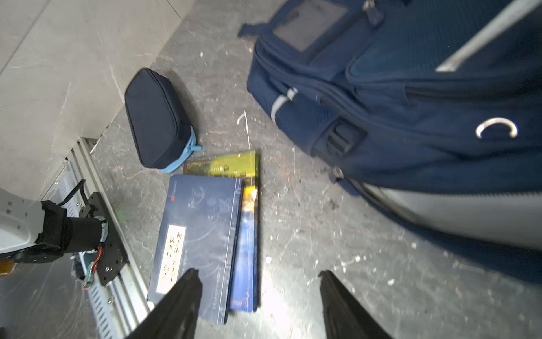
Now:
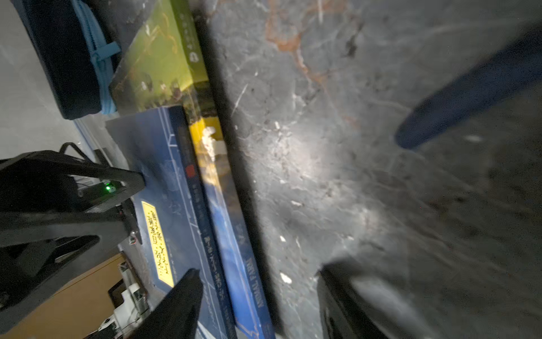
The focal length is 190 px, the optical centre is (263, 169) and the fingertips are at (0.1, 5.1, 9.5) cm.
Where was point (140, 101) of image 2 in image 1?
[212, 173]
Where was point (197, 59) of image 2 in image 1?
[255, 169]
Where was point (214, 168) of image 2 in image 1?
[253, 204]
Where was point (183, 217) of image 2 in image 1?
[226, 225]
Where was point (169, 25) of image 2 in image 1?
[251, 158]
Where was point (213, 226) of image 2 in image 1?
[240, 232]
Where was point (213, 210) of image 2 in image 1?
[242, 224]
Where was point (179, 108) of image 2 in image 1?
[243, 181]
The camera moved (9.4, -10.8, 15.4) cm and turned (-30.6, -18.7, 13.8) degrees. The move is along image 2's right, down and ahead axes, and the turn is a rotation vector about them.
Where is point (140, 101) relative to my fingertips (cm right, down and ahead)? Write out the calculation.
Match in image 1: (212, 173)
Lens distortion: small
Corrected for the turn = (212, 173) rotated by (30.6, 18.7, -13.8) degrees = (263, 70)
Shift in x = 263 − 140 = 123 px
Pixels from centre = 263 − 263 = 0 px
Depth = (focal length × move right − pixels from centre × move ahead) ÷ shift = (190 × 9.4 − 0 × 15.4) ÷ 123 = (1786 − 0) ÷ 123 = 1786 ÷ 123 = 14.5 cm
Right of the camera ≈ -9.3 cm
Down from the camera ≈ -4.9 cm
Offset = (right, down, depth) − fingertips = (-9.3, -4.9, 14.5) − (0.1, 5.1, 9.5) = (-9.4, -10.0, 5.0) cm
Would closing now pinch that exact spot? no
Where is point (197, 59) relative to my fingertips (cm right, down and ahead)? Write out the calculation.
Match in image 1: (255, 169)
Lens distortion: small
Corrected for the turn = (255, 169) rotated by (30.6, 18.7, -13.8) degrees = (309, 48)
Shift in x = 309 − 197 = 112 px
Pixels from centre = 309 − 263 = 46 px
Depth = (focal length × move right − pixels from centre × move ahead) ÷ shift = (190 × 9.4 − 46 × 15.4) ÷ 112 = (1786 − 708.4) ÷ 112 = 1077.6 ÷ 112 = 9.6 cm
Right of the camera ≈ -3.3 cm
Down from the camera ≈ -5.2 cm
Offset = (right, down, depth) − fingertips = (-3.3, -5.2, 9.6) − (0.1, 5.1, 9.5) = (-3.4, -10.3, 0.1) cm
Would closing now pinch that exact spot? no
